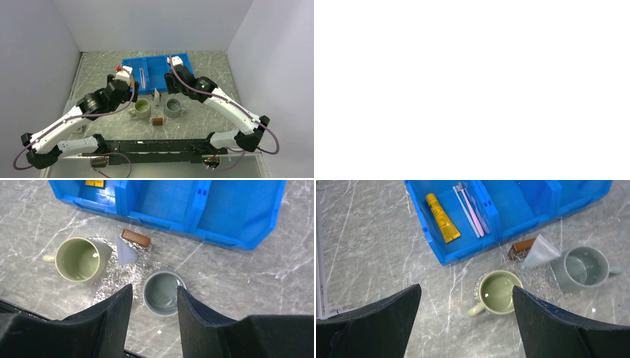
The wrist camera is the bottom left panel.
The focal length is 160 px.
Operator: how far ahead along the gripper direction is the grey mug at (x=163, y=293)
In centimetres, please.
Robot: 13.1 centimetres
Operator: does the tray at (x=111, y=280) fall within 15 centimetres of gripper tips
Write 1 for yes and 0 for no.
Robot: 0
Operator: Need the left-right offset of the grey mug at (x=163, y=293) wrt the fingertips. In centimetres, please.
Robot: 1.4 centimetres right
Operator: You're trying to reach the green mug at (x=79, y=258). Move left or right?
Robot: left
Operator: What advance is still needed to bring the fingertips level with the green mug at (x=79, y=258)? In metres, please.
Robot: 0.187 metres
